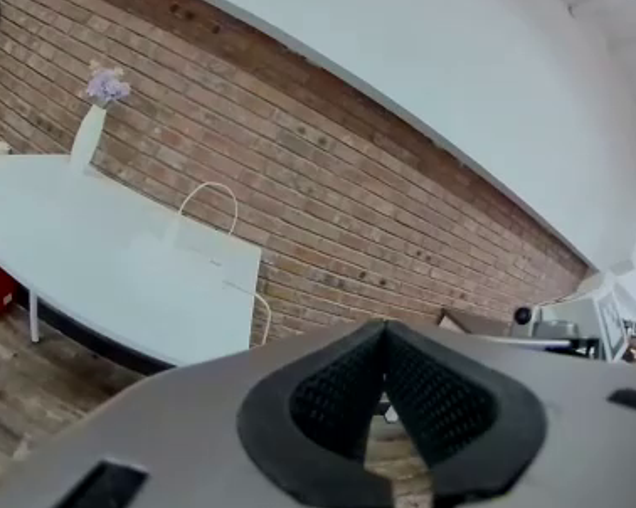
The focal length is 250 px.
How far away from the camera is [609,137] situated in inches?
37.93

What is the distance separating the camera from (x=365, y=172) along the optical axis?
94.5 cm

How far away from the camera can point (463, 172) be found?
101.2 centimetres

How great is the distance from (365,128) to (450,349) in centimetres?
96.2

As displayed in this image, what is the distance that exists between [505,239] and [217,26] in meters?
1.714

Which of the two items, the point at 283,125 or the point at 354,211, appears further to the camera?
the point at 354,211

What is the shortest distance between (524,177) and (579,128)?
695 millimetres

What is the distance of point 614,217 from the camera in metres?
1.250

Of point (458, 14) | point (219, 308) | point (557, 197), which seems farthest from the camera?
point (557, 197)

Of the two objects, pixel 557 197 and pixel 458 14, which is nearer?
pixel 458 14

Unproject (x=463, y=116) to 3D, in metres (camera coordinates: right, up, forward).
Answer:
(0.556, 0.528, 0.781)

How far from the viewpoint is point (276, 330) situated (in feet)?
3.628

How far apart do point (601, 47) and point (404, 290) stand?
234.3 cm

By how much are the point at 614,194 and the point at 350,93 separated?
7.655 feet

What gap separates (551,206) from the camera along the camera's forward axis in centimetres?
101.8

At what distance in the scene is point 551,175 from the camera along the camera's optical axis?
95.3cm

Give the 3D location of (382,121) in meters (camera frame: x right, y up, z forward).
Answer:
(0.240, 0.517, 0.883)

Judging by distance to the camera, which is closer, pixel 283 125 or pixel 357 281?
pixel 283 125

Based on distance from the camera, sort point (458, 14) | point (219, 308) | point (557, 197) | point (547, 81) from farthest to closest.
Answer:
point (557, 197), point (547, 81), point (458, 14), point (219, 308)

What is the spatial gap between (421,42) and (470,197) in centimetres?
75.6

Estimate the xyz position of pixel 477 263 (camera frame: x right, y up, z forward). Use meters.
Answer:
(0.838, -0.082, 1.203)

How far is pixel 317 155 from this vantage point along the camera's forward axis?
895mm

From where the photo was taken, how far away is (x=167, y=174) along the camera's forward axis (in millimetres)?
839
